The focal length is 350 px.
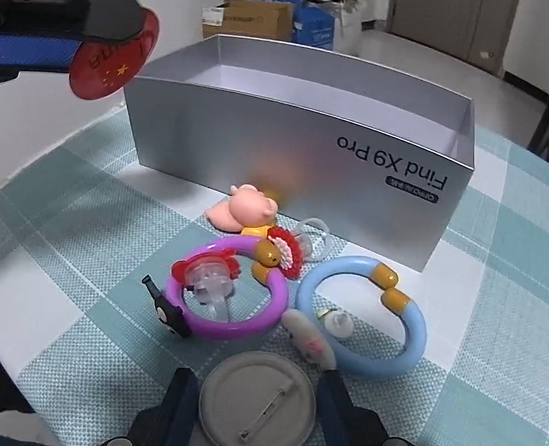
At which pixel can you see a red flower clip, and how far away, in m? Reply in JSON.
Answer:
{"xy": [287, 248], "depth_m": 0.148}

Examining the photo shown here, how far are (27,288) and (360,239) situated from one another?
172mm

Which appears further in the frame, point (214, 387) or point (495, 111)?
point (495, 111)

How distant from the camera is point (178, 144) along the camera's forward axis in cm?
19.0

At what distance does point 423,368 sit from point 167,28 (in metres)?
1.203

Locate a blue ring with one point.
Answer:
(364, 316)

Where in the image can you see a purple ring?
(226, 291)

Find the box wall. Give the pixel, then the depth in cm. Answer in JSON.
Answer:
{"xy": [307, 159], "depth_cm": 15.8}

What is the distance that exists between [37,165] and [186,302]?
0.182 m

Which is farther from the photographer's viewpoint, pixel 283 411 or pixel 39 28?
pixel 283 411

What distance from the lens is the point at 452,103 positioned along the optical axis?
0.191m

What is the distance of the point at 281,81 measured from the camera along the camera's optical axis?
0.241 m

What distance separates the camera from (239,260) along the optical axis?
16.3cm

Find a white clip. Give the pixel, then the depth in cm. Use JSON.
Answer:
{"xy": [309, 339], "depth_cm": 12.0}

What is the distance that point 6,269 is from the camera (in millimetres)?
154

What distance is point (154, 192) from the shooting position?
198 mm

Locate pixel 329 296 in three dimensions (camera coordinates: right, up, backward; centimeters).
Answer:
(2.4, -3.2, -15.1)

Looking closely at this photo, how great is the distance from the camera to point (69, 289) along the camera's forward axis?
0.147 meters

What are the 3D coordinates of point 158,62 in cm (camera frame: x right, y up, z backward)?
(-6.9, 10.2, -19.5)

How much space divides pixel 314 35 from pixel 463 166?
1.305 m

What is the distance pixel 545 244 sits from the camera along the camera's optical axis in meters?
0.188
